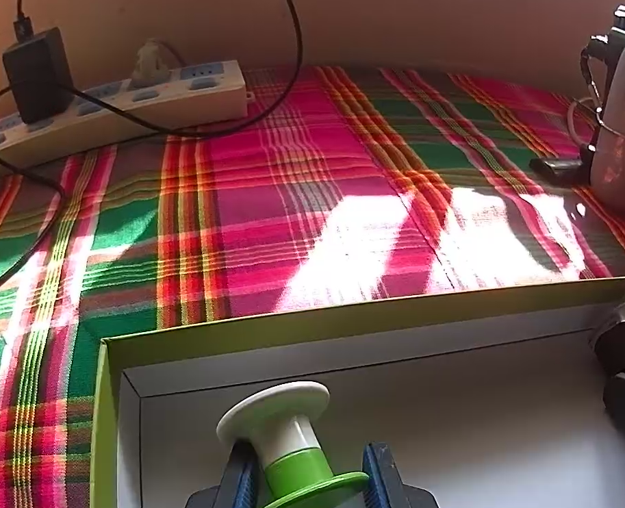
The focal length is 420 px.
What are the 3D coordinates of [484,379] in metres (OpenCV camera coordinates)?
(0.065, 0.044, 0.143)

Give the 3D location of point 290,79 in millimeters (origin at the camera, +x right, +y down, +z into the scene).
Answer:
(-19, -160, 359)

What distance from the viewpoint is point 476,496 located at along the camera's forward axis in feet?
0.364

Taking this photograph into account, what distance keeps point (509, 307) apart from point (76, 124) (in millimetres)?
285

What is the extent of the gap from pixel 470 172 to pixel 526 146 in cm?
8.9

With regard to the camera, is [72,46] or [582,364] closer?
[582,364]

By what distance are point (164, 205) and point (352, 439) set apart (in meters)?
0.152

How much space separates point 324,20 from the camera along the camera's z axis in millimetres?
367

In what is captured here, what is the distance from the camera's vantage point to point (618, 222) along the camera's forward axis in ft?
0.787

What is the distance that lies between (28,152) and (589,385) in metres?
0.363

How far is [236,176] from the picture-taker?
9.20 inches

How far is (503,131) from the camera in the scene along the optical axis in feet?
1.042

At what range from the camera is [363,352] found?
13.9 cm

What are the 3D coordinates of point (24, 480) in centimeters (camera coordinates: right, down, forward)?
(-10.2, 7.3, 10.6)

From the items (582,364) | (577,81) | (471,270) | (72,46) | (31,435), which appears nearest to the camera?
(31,435)

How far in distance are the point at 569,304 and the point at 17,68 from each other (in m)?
0.359

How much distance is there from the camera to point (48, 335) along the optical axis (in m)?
0.152

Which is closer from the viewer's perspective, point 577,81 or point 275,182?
point 275,182

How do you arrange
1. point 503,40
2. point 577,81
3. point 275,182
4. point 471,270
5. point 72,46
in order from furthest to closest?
1. point 577,81
2. point 503,40
3. point 72,46
4. point 275,182
5. point 471,270

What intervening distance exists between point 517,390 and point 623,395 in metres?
0.047

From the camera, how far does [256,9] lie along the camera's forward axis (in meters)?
0.346

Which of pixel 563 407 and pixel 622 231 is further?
pixel 622 231

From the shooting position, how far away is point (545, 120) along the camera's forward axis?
356mm
